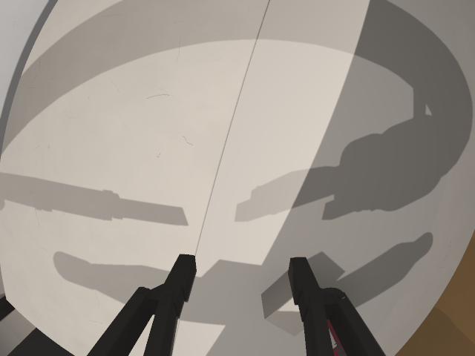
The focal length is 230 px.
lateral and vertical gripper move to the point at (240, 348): Left: 1mm, down: 156mm.
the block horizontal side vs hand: Right.
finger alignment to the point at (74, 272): Left: 200mm, down: 70mm.
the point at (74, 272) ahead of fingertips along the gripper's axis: 33mm.
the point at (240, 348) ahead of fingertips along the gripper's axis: 23mm.
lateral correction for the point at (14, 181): Left: 296mm.
